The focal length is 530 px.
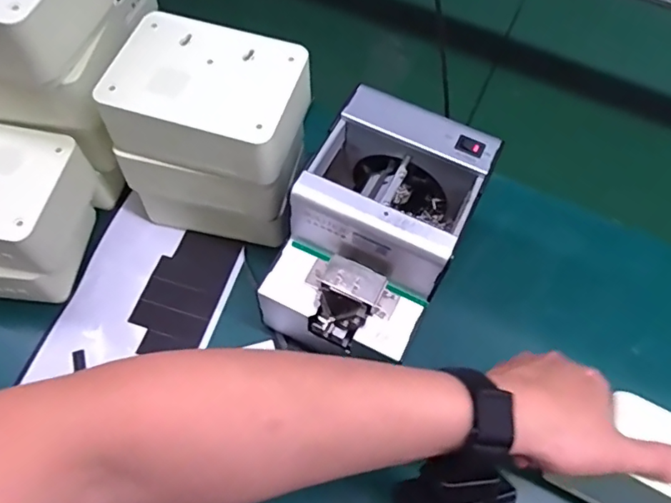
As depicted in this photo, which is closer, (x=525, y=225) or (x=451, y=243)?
(x=451, y=243)

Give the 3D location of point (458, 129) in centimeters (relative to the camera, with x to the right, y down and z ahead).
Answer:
(9.6, -9.5, 41.4)

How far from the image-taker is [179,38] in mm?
408

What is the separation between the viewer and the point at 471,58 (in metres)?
0.64

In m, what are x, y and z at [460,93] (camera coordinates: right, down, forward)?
(0.148, -0.187, 0.627)

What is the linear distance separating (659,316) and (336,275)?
32.0 centimetres

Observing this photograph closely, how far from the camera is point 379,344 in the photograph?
0.40 meters

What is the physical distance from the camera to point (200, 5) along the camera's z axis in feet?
2.25

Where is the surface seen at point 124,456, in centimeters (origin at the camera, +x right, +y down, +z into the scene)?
(-9.8, 9.5, 24.4)

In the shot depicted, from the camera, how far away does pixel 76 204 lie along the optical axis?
0.43 m

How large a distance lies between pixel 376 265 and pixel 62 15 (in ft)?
0.94

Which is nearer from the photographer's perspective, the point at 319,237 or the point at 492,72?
the point at 319,237

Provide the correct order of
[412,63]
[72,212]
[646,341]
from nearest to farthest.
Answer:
[72,212]
[646,341]
[412,63]

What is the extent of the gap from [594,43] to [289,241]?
57.8 centimetres

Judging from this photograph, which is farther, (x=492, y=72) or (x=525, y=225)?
(x=492, y=72)

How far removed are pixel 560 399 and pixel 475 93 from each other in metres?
0.42

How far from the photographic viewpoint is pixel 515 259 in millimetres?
541

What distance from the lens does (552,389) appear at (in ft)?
1.09

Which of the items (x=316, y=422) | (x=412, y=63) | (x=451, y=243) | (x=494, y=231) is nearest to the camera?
(x=316, y=422)

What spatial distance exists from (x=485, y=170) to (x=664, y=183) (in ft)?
1.31

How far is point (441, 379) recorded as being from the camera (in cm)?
30.5

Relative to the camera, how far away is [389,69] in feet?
2.18

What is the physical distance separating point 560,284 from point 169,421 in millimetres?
413
